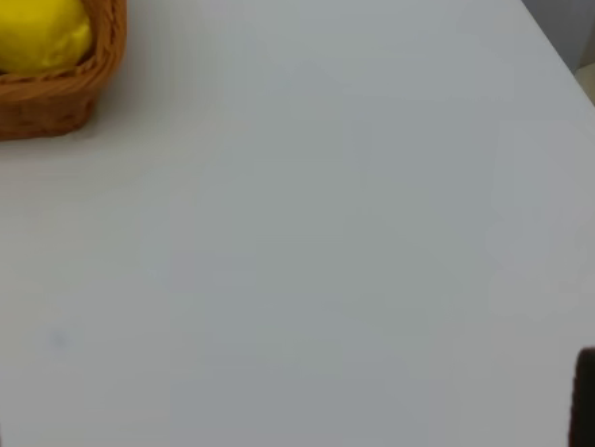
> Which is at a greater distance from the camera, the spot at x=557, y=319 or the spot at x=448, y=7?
the spot at x=448, y=7
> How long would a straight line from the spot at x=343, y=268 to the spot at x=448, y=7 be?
roughly 10.7 inches
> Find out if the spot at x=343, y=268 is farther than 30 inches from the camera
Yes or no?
no
